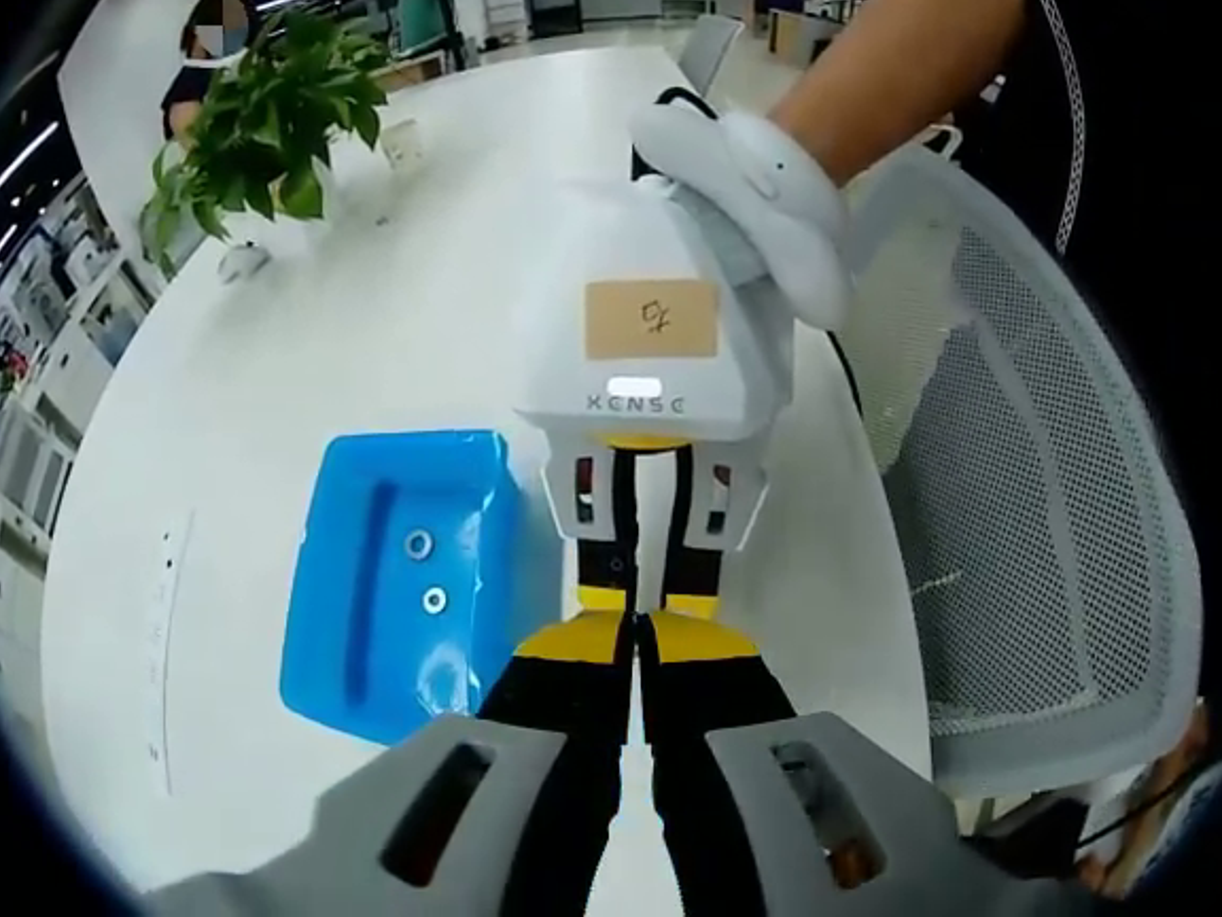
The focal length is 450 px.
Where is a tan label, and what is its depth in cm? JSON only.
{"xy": [635, 317], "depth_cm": 8.6}
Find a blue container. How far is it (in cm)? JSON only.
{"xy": [404, 631], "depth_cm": 21.3}
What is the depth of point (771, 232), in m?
0.079
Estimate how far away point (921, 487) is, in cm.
27.9
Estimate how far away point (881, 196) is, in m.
0.294
